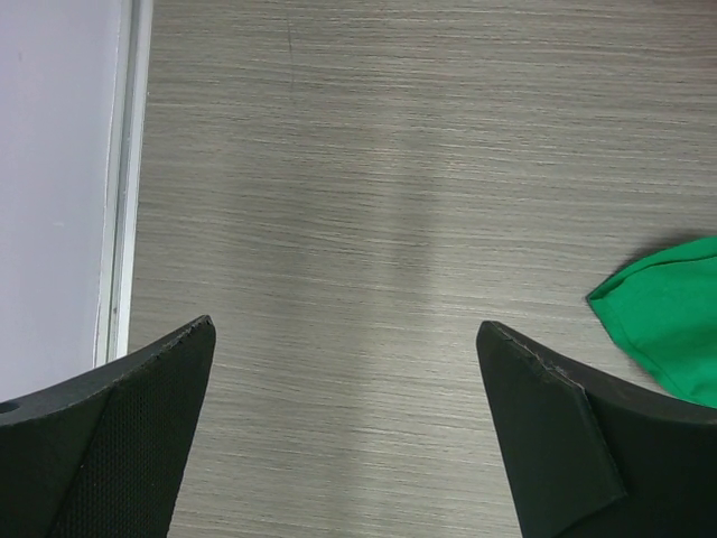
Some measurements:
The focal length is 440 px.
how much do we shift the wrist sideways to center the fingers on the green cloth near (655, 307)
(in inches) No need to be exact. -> 9 in to the right
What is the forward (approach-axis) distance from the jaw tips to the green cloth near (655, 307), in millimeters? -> 100 mm
